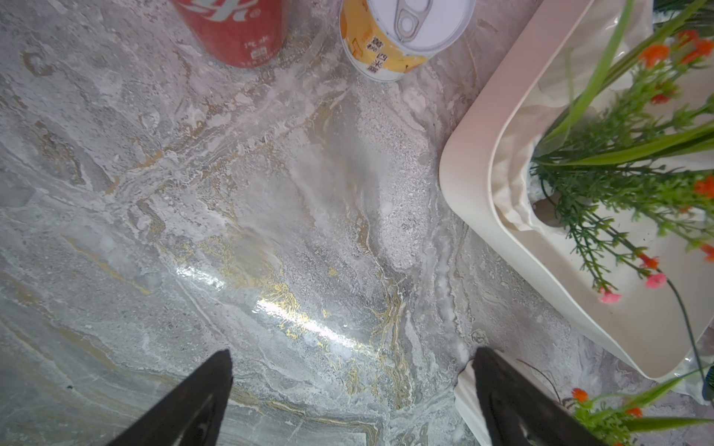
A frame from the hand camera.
Q: Need the left-right offset of the red can seen at <239, 30> wrt the fingertips.
A: Left 57 mm.
Q: How far do you have to raise or lower the gripper, in its own frame, to point straight at the red can seen at <239, 30>?
A: Up 110 mm.
Q: Given the gripper's current pointing direction, how far ahead of the fingertips is the red can seen at <239, 30>?
A: 89 mm.
